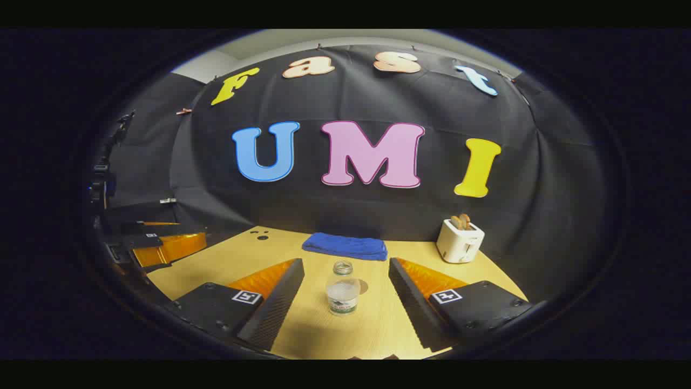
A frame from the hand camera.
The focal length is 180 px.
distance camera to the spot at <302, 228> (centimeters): 85.3
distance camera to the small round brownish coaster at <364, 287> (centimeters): 51.7
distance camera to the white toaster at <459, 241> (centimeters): 57.4
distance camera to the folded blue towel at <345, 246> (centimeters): 75.4
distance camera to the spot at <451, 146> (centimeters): 60.4
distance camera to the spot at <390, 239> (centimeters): 80.4
